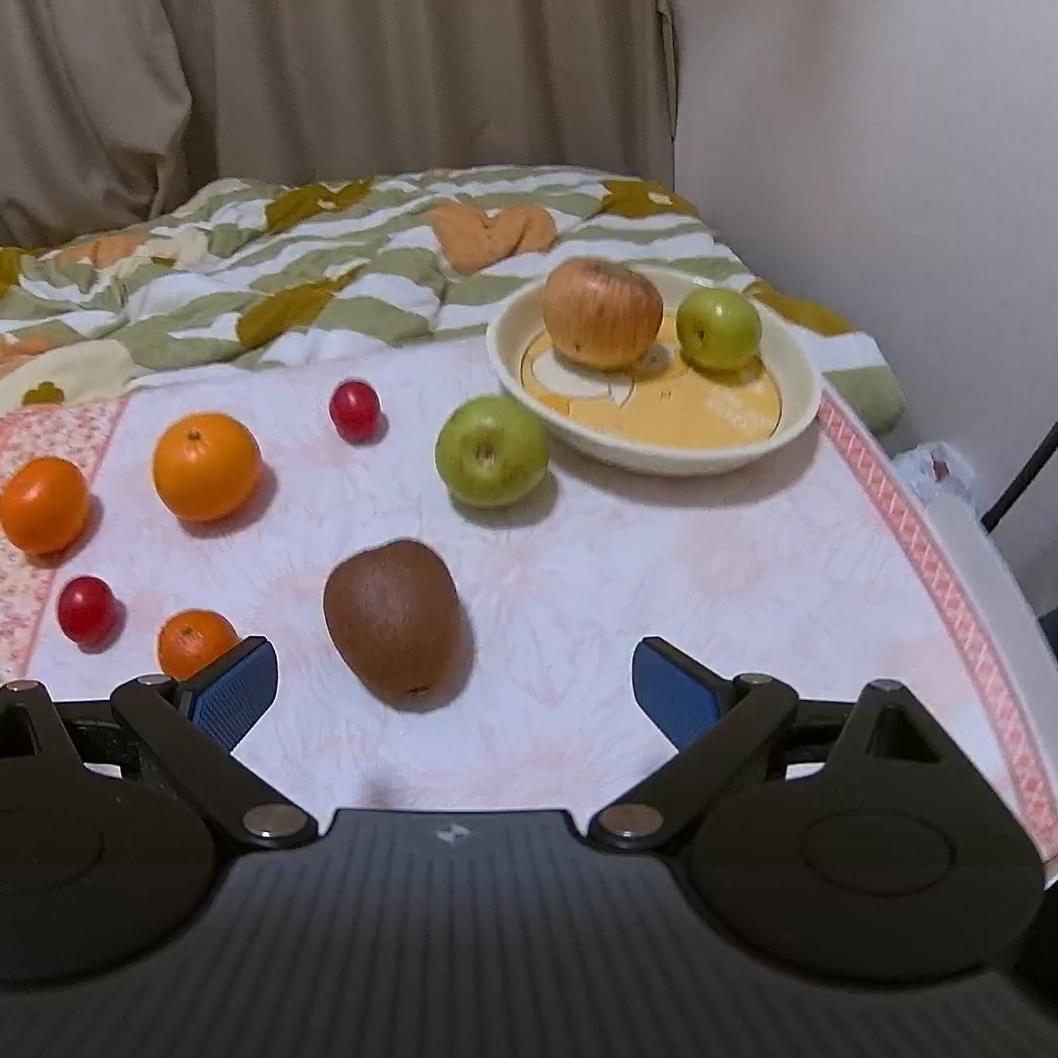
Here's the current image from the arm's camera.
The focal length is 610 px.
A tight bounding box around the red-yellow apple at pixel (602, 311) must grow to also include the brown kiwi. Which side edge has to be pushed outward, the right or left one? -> left
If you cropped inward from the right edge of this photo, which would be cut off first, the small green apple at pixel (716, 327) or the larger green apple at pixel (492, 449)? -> the small green apple
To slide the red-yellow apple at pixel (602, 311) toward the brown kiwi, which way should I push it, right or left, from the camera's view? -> left
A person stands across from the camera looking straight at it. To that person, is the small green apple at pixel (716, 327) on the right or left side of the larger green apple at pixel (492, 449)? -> left
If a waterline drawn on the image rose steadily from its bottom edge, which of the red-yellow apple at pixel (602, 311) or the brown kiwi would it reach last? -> the red-yellow apple
